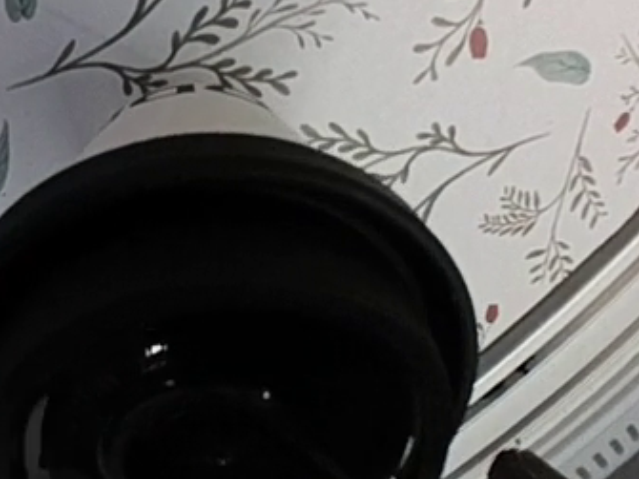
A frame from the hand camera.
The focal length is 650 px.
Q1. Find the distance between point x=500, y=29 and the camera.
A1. That's 19.9 cm.

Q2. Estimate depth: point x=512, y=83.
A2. Approximately 20.8 cm.

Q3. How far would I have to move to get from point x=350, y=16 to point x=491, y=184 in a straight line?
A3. My estimate is 7.8 cm.

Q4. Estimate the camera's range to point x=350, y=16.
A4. 18.7 cm, roughly.

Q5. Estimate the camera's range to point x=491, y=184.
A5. 22.2 cm from the camera.

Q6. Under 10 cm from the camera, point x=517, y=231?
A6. no

